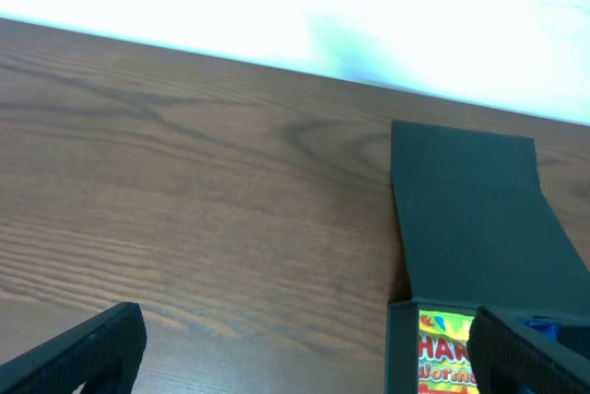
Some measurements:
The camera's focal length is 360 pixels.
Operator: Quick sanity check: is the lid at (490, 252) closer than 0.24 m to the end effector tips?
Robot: No
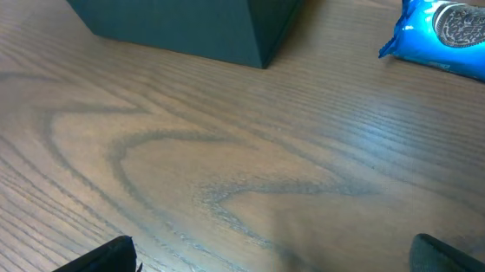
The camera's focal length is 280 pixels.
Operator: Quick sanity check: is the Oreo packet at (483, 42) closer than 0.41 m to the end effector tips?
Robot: Yes
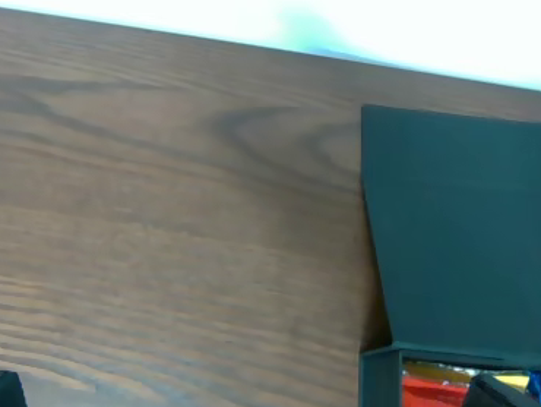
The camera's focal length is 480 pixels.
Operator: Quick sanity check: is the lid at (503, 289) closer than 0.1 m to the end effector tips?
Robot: No
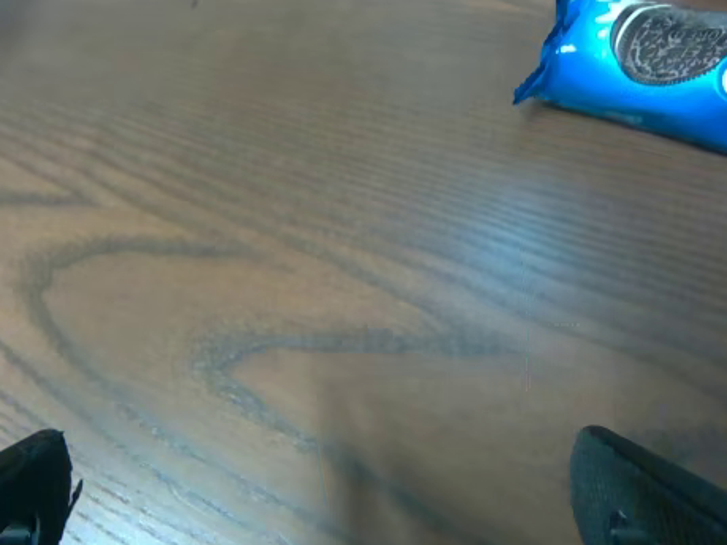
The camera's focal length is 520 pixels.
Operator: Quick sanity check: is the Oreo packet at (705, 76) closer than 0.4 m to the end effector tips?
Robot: Yes
